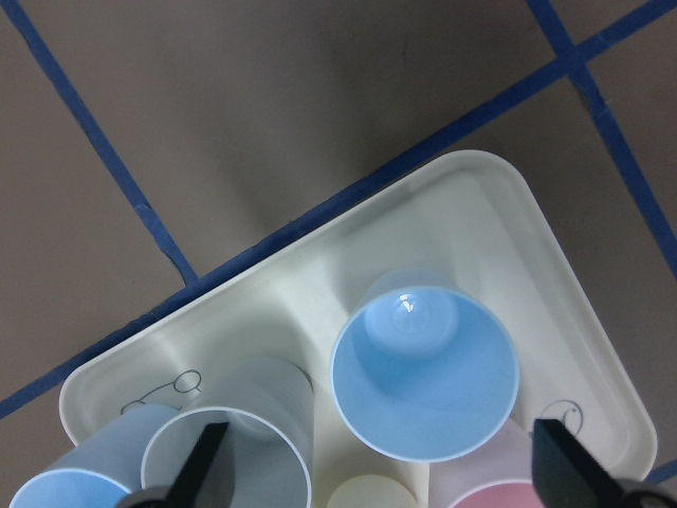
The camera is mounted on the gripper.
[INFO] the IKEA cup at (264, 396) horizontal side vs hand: left
